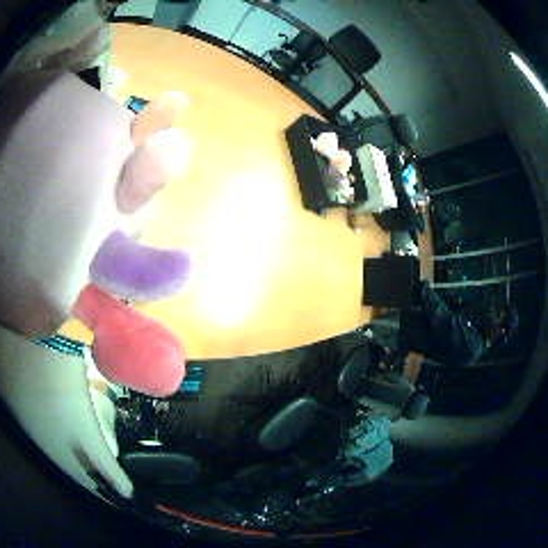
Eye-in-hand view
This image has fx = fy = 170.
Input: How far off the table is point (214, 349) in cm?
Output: 0.0 cm.
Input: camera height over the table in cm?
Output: 50.0 cm.
